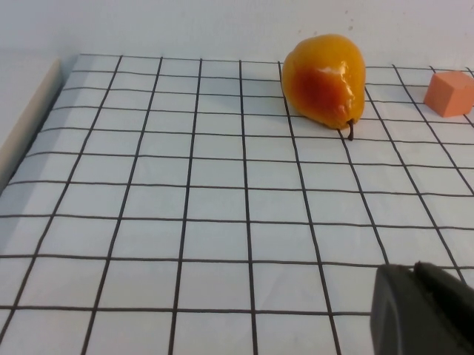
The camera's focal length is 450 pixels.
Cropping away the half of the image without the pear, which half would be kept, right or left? Right.
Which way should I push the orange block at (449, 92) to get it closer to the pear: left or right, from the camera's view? Left.
